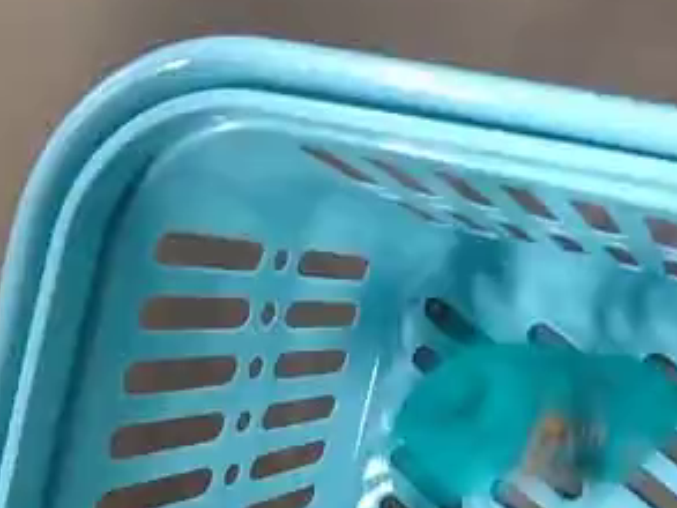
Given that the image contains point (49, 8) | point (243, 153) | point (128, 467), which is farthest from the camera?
point (49, 8)

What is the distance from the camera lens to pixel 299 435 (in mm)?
351

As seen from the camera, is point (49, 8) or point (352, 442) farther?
point (49, 8)

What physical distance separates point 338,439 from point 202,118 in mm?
189

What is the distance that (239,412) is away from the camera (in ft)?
1.04

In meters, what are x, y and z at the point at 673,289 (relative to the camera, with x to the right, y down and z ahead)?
(0.130, 0.014, 0.333)

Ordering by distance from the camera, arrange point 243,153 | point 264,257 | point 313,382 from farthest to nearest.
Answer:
point 313,382 → point 264,257 → point 243,153

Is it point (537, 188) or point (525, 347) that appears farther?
point (525, 347)

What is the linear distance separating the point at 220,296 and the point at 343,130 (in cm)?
9.6

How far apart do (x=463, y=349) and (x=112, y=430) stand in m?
0.16

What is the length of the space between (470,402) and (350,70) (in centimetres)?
19.2

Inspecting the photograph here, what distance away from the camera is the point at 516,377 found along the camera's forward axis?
0.35 m

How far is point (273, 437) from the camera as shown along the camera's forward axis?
0.34m

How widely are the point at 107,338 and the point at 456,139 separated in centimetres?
11.4

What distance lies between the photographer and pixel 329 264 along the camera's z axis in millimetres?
335

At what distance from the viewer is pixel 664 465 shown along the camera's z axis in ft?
1.08

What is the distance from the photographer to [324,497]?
0.38 metres

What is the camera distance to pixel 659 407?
331 mm

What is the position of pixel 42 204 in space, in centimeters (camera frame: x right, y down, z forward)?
(-7.2, -1.2, 23.5)

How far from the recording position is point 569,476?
0.34 meters

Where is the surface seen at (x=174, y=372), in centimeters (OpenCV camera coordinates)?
(-5.0, 3.8, 29.1)

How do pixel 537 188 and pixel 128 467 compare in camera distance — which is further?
pixel 128 467
